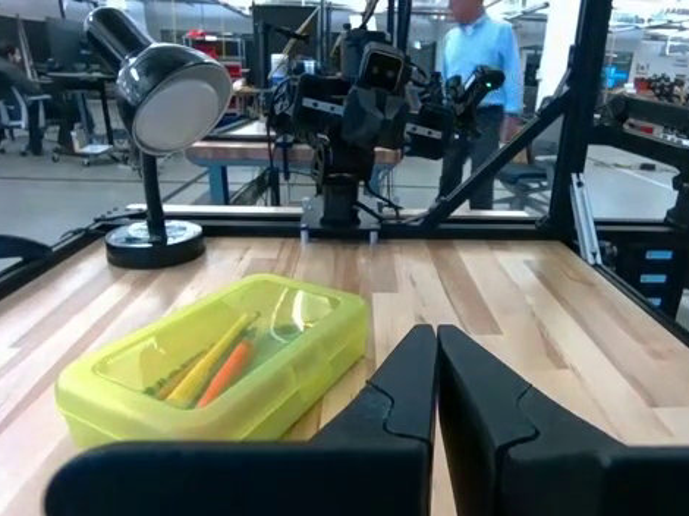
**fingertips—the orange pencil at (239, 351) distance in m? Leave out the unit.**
0.348

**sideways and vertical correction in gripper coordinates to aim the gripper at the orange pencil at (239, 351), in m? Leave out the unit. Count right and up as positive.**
(-0.151, -0.157)

